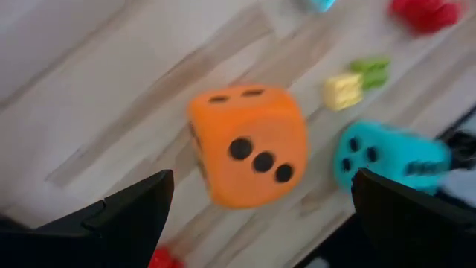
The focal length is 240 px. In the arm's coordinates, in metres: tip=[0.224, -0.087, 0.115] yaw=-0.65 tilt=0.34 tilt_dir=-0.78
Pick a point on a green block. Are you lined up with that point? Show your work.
Green block: at (372, 63)
Going straight down, the gripper lands at: (229, 136)
Error right in the picture ~ 0.173 m
Error up in the picture ~ 0.035 m
Picture right, in the arm's axes = (cos(yaw), sin(yaw)) = (cos(-0.65), sin(-0.65)) = (0.796, -0.605)
Picture up, in the arm's axes = (-sin(yaw), cos(yaw)) = (0.605, 0.796)
Move = error right * picture right + error up * picture up = 0.173 * (0.796, -0.605) + 0.035 * (0.605, 0.796) = (0.159, -0.077) m
New position = tip + move = (0.224, -0.087) + (0.159, -0.077) = (0.383, -0.164) m
Length of the move = sqrt(0.159**2 + (-0.077)**2) = 0.177 m
Lined up (within 0.02 m)? 0.177 >= 0.02, so no
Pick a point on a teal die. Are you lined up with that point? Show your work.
Teal die: at (409, 158)
Going straight down, the gripper lands at: (229, 136)
Error right in the picture ~ 0.178 m
Error up in the picture ~ -0.048 m
Picture right, in the arm's axes = (cos(yaw), sin(yaw)) = (cos(-0.65), sin(-0.65)) = (0.796, -0.605)
Picture up, in the arm's axes = (-sin(yaw), cos(yaw)) = (0.605, 0.796)
Move = error right * picture right + error up * picture up = 0.178 * (0.796, -0.605) + (-0.048) * (0.605, 0.796) = (0.113, -0.146) m
New position = tip + move = (0.224, -0.087) + (0.113, -0.146) = (0.337, -0.233) m
Length of the move = sqrt(0.113**2 + (-0.146)**2) = 0.185 m
Lined up (within 0.02 m)? 0.185 >= 0.02, so no
